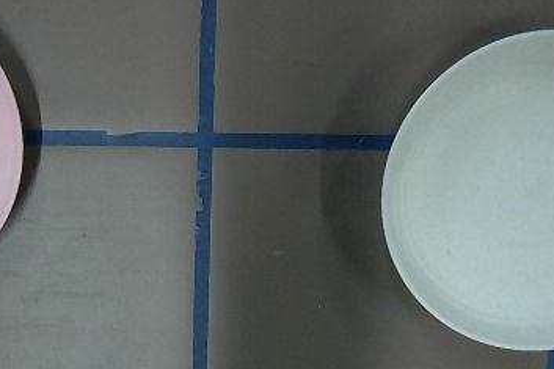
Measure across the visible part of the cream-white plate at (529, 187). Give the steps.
Physical size ≈ 20.5 cm
Edges: (529, 33), (529, 349)
Size in the image = 349 − 33 = 316 px
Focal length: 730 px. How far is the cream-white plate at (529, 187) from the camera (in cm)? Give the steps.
Depth = focal length × physical size ÷ size in the image = 730 × 20.5 ÷ 316 = 47.4 cm
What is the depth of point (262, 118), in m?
0.48
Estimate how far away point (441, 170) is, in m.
0.47
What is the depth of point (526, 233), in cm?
48.3
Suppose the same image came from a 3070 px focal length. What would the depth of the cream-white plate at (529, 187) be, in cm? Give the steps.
Depth = focal length × physical size ÷ size in the image = 3070 × 20.5 ÷ 316 = 199.2 cm
